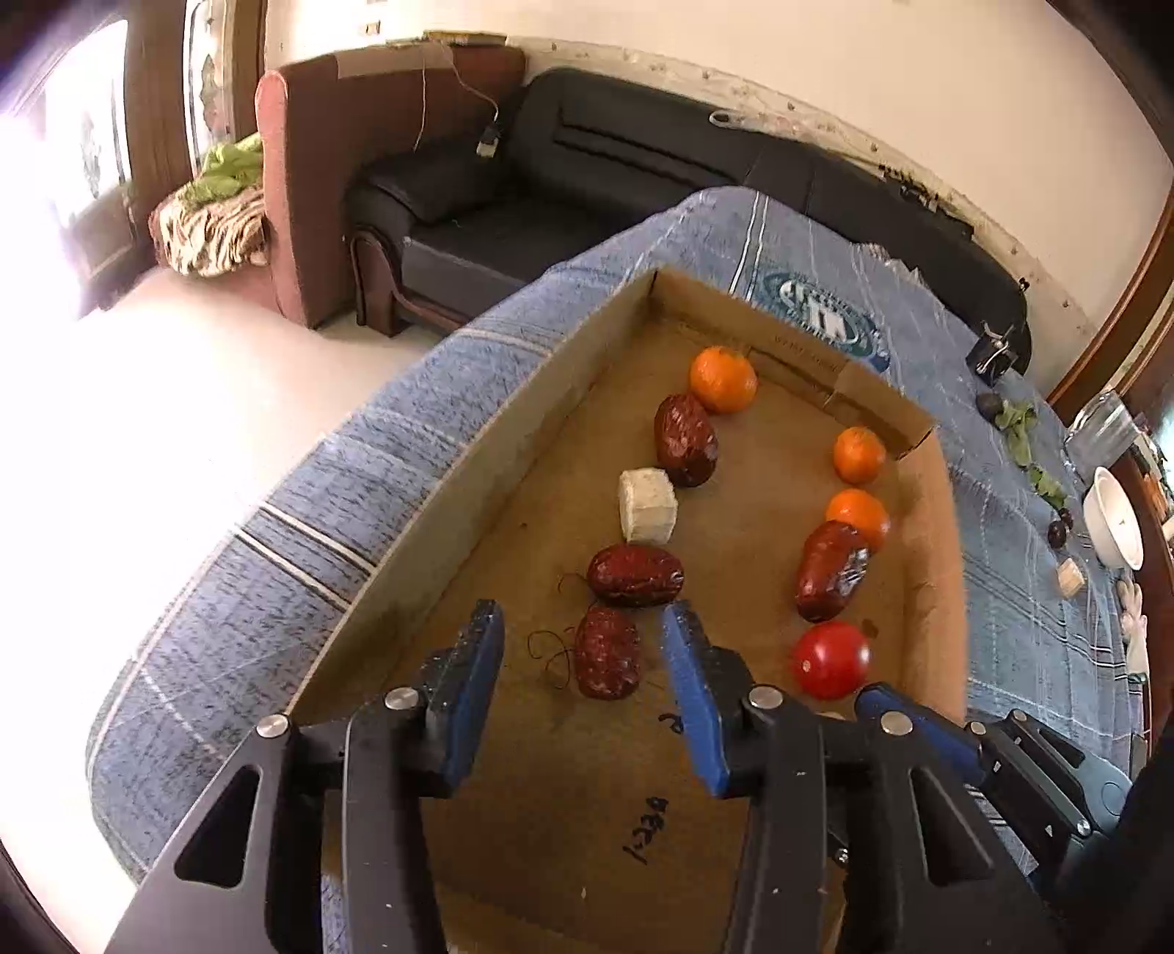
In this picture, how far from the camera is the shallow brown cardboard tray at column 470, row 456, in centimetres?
About 13.6 cm.
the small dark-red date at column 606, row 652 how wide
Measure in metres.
It's about 0.020 m across.
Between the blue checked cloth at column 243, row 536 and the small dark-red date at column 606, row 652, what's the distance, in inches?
Straight line: 5.4 in.
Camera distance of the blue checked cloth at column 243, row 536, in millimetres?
Maybe 133 mm.
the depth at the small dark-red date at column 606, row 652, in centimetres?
I'd estimate 12.7 cm.
